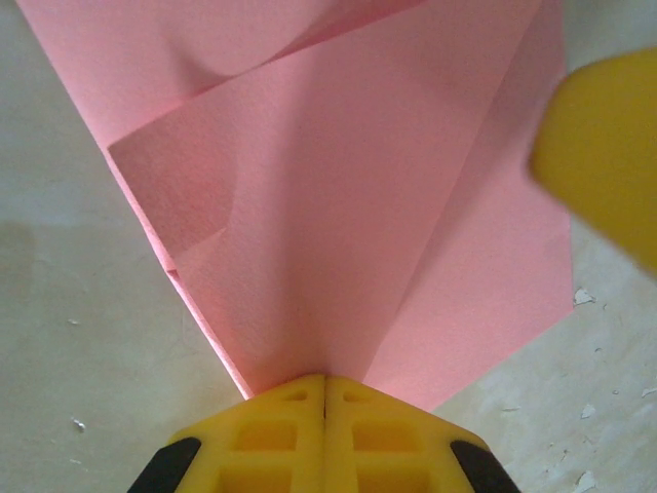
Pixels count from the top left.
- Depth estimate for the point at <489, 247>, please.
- 10.1 centimeters
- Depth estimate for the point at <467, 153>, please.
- 8.9 centimeters
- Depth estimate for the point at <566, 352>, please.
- 13.3 centimeters
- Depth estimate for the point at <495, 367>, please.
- 11.9 centimeters
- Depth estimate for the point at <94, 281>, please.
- 6.7 centimeters
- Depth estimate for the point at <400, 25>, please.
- 7.3 centimeters
